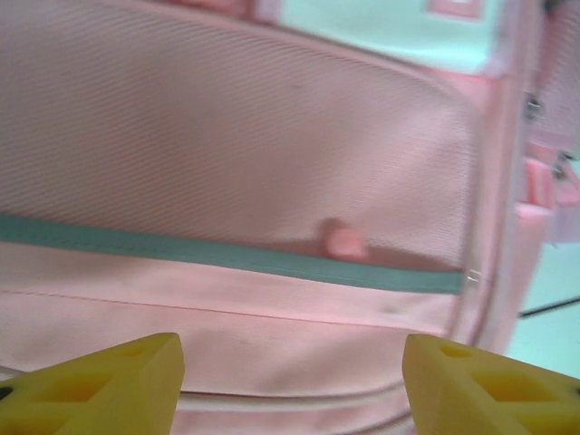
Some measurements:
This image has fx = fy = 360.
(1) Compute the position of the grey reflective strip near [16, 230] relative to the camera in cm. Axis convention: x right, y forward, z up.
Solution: (-9.6, 12.6, -0.4)
